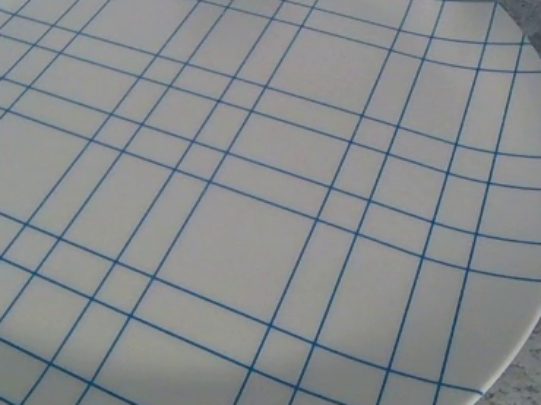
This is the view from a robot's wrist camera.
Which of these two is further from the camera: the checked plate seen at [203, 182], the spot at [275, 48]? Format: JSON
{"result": "spot at [275, 48]"}
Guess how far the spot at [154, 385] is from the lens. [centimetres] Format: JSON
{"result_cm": 15.0}
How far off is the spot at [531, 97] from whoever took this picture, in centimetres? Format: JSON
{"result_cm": 19.3}
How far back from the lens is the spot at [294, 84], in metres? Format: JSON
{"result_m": 0.210}
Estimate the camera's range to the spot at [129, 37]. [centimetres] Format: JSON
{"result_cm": 22.6}
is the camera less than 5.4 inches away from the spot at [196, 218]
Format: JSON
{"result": false}
